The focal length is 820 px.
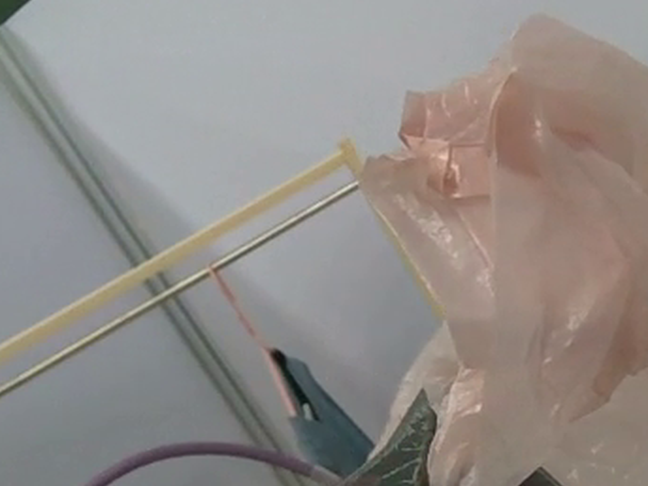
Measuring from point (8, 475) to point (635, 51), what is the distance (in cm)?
88.4

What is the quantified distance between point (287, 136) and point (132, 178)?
0.31 meters

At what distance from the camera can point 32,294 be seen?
1.16m

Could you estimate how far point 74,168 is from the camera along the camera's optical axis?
1261 mm

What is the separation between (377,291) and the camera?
1098 millimetres

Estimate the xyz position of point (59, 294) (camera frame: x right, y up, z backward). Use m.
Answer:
(-0.350, -0.072, -1.186)

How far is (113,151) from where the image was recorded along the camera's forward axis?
4.170 feet

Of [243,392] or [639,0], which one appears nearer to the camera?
[639,0]

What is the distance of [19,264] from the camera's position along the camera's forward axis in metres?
1.16

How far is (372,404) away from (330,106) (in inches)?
17.46

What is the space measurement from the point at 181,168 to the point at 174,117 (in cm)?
7.4

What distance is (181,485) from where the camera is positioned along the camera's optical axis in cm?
122.3

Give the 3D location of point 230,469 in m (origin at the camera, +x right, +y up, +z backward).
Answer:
(-0.138, -0.351, -1.287)

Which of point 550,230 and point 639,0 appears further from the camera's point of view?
point 639,0

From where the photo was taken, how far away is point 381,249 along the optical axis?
1067mm

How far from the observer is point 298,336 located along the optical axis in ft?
4.02

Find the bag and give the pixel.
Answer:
(584, 257)

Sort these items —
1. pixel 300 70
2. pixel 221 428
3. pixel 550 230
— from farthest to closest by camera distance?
pixel 221 428
pixel 300 70
pixel 550 230
